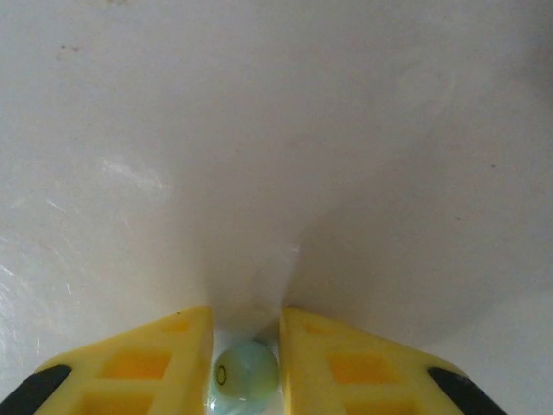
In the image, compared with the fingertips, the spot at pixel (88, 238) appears higher.
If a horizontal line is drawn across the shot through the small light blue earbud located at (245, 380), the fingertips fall above it.
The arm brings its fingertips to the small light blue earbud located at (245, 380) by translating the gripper 0.0 cm to the left, 0.5 cm down and 1.1 cm back.
